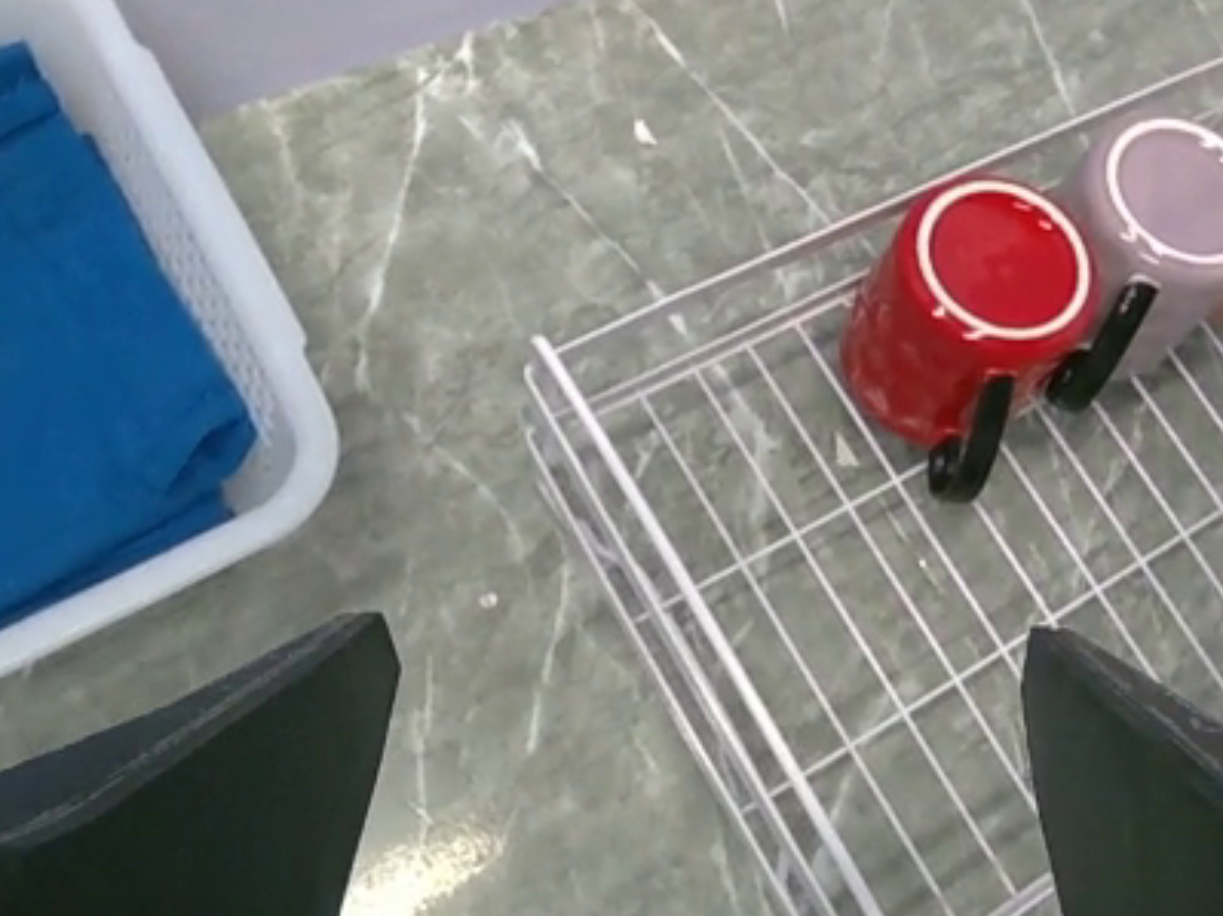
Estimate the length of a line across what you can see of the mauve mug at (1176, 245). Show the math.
Actual span ≈ 8.9 cm
Edge pixels: (1136, 119), (1201, 324)
Apparent span = sqrt((1201 - 1136)^2 + (324 - 119)^2) = 215 px
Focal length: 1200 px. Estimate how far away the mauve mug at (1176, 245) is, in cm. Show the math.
Depth = focal length * actual span / apparent span = 1200 * 8.9 / 215 = 49.7 cm
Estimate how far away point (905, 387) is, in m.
0.493
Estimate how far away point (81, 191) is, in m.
0.479
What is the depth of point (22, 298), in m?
0.472
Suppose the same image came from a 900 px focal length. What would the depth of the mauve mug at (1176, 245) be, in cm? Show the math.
Depth = focal length * actual span / apparent span = 900 * 8.9 / 215 = 37.3 cm
